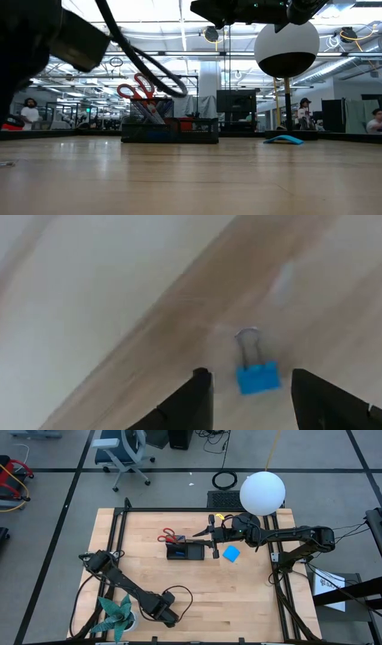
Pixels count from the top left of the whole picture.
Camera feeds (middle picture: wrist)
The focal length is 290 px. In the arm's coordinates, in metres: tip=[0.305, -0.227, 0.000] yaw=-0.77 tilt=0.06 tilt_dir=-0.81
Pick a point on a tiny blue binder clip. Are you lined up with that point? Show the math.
Tiny blue binder clip: pixel (257, 379)
Where the gripper would land: (250, 376)
Offset right in the picture ≈ 0.003 m
Offset up in the picture ≈ -0.001 m
Picture right, in the arm's axes = (cos(yaw), sin(yaw)) = (cos(-0.77), sin(-0.77)) = (0.718, -0.696)
Picture up, in the arm's axes = (-sin(yaw), cos(yaw)) = (0.696, 0.718)
Move = offset right × picture right + offset up × picture up = 0.003 × (0.718, -0.696) + (-0.001) × (0.696, 0.718) = (0.001, -0.003) m
Target = tip + move = (0.305, -0.227) + (0.001, -0.003) = (0.306, -0.230) m
Length of the move = √(0.001² + (-0.003)²) = 0.003 m
Lined up (within 0.02 m)? 0.003 < 0.02, so yes
